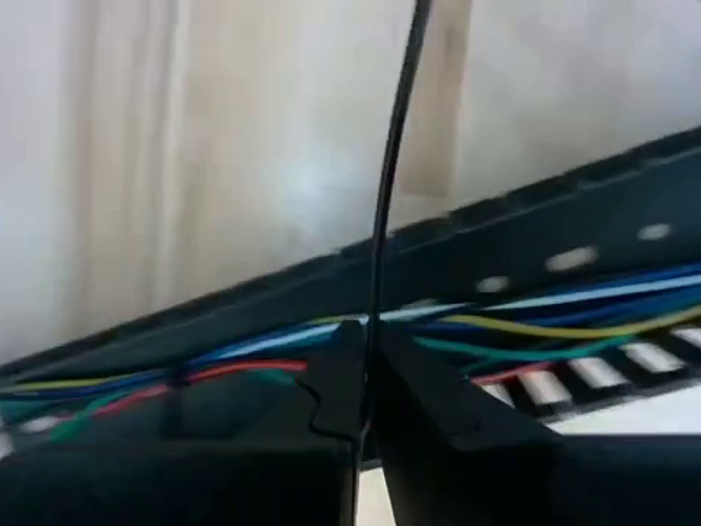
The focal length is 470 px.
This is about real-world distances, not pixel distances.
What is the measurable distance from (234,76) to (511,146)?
3.55 inches

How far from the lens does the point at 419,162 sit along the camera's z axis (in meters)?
0.149

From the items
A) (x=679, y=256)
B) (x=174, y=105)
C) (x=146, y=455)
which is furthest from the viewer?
(x=174, y=105)

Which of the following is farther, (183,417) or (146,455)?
(183,417)

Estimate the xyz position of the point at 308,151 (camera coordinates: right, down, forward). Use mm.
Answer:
(-14, -36, 153)

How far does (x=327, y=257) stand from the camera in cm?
15.2

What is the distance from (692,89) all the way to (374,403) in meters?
0.129

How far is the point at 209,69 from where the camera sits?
0.153m

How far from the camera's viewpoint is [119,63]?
0.156m

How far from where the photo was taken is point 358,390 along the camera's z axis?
0.234 feet

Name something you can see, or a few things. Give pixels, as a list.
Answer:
- ziptie (371, 298)

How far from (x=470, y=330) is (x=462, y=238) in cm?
2.7

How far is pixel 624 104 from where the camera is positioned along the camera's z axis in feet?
0.461

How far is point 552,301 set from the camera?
0.452 feet

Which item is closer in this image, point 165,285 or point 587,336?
point 587,336

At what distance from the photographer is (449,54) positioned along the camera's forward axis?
0.145 meters

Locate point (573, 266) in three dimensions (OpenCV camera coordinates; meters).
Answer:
(0.063, 0.001, 0.138)

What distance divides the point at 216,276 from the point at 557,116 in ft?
0.386
